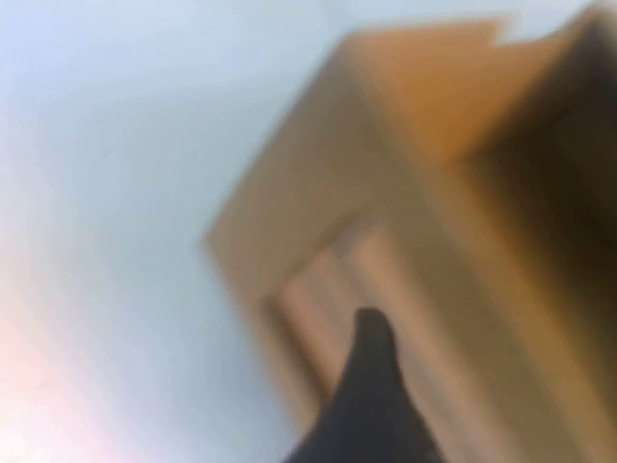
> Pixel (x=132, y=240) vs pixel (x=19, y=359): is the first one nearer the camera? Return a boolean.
false
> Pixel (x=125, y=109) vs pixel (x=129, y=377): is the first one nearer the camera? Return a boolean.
false
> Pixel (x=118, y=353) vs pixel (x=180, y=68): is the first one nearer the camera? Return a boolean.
true
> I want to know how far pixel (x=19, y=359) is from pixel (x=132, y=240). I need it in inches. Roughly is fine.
5 inches
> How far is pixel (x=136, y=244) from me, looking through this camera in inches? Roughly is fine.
17 inches
